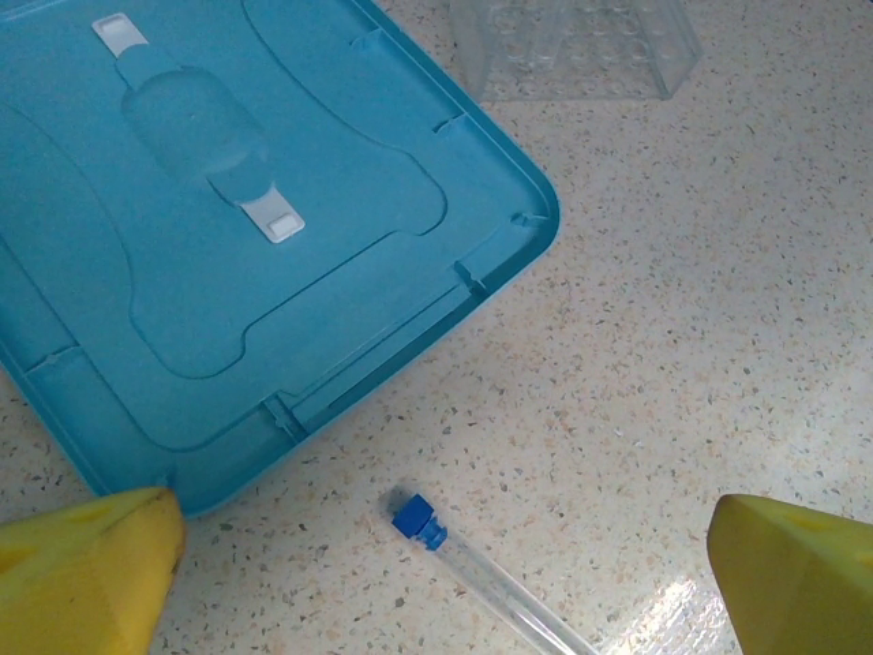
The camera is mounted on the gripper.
If the gripper sweeps from the far right of the camera view to the far left, does it pass the lid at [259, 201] before or after passing its current position?
(a) after
(b) before
Answer: a
If the lid stays put and the blue cap at [416, 521] is nudged so they separate, which way is the blue cap at [416, 521] nudged, left or right, as the camera sees it?
(a) left
(b) right
Answer: b
Zoomed in at the top of this image and scrolling down, which of the lid or the blue cap at [416, 521] comes into view first?
(a) the lid
(b) the blue cap
Answer: a
Cropping in from just one edge, from which edge, top or bottom, would the blue cap at [416, 521] survive longer than the lid?
(a) bottom
(b) top
Answer: b
